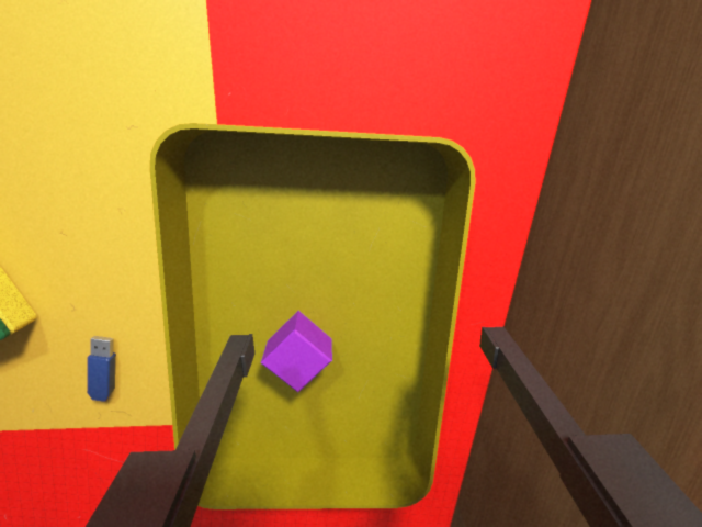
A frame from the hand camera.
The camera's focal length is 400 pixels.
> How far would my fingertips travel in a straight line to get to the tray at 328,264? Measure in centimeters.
8.4
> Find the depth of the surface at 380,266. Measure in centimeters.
25.3
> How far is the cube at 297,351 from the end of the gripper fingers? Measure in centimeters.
7.2
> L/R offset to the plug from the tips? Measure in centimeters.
left: 16.7
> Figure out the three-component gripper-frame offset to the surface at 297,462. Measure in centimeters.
left: 4.4, down: 14.4 and forward: 6.5
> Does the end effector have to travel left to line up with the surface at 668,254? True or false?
False.
